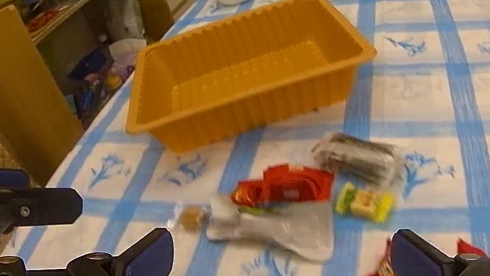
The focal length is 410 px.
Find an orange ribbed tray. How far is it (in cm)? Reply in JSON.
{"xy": [153, 82], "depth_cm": 51.6}
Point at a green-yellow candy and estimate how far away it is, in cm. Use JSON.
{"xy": [365, 205], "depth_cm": 33.5}
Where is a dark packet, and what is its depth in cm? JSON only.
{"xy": [359, 154], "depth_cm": 36.4}
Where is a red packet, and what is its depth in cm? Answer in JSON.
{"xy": [283, 186], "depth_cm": 35.8}
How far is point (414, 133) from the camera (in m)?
0.399
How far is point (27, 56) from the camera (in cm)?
85.2
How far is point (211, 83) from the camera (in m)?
0.558
